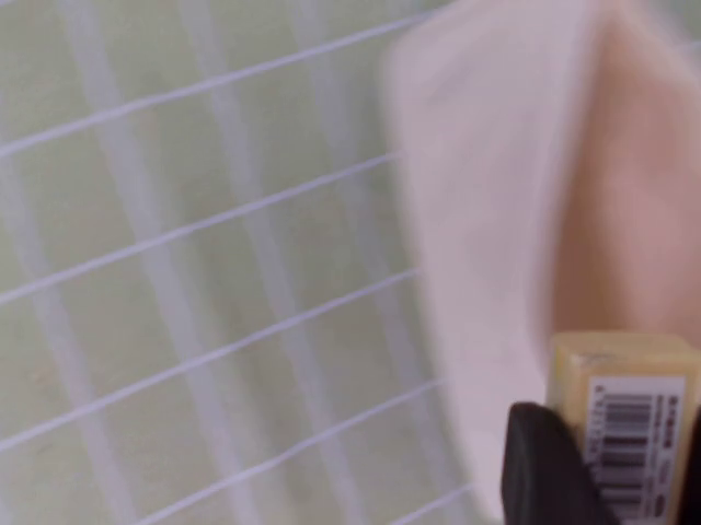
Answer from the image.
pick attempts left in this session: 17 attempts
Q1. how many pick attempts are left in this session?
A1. there are 17 attempts left.

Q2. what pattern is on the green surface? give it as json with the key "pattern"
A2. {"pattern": "grid of pale lines"}

Q3. What's the z-distance of the surface at (257, 358) from the camera? I need it in m. Round it. Leave out the unit.
A3. 0.27

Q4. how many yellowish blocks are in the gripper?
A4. just one

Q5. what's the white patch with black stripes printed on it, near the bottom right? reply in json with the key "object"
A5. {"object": "barcode label"}

Q6. dist the spot at (627, 421) to the surface at (129, 430)? I need it in m. Round it. Leave out the unit.
A6. 0.20

Q7. 0.2 metres — is the surface at (302, 82) closer than that to the camera? True or false?
A7. false

Q8. Is the spot at (627, 421) in excess of 0.2 metres from the lens? True or false?
A8. false

